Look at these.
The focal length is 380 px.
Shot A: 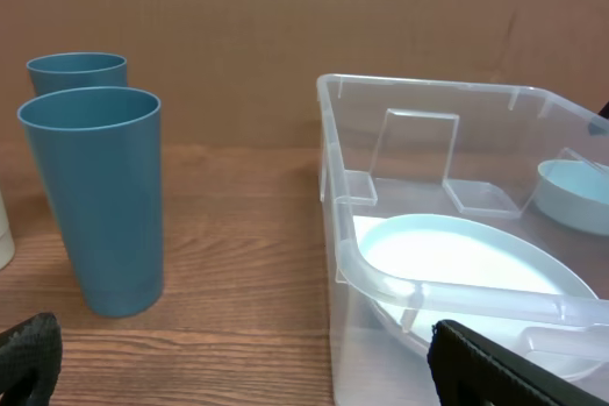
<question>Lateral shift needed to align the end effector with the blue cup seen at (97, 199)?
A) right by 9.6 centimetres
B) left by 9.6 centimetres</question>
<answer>B)</answer>
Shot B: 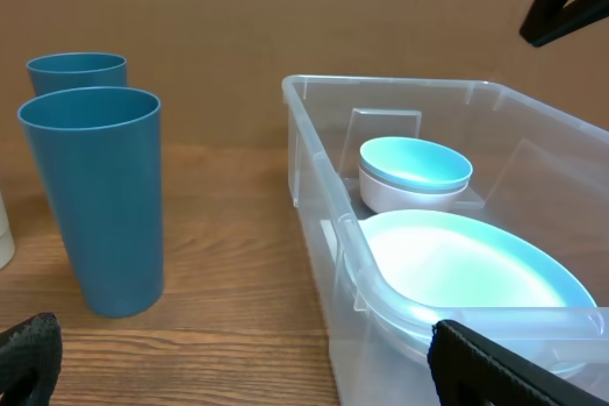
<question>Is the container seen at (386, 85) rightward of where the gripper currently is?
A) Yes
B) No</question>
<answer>A)</answer>
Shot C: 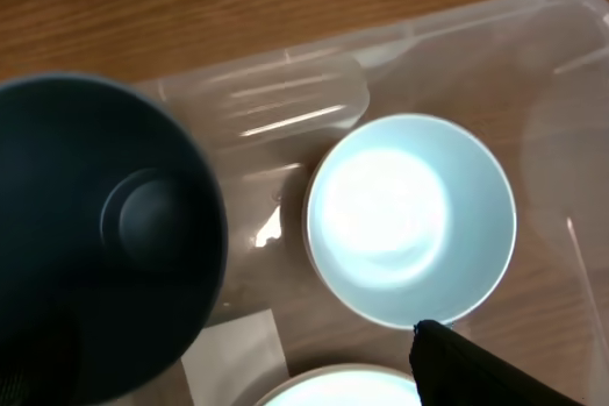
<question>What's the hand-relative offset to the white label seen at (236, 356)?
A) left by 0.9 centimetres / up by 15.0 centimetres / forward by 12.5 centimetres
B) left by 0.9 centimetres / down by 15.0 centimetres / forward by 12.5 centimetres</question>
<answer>B)</answer>
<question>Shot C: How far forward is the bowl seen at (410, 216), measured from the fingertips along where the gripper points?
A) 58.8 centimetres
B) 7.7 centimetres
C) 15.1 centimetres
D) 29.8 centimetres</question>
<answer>C)</answer>
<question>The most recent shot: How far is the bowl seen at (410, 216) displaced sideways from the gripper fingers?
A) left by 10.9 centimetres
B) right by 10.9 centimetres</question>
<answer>B)</answer>
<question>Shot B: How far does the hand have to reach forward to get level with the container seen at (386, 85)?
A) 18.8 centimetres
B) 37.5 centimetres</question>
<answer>B)</answer>
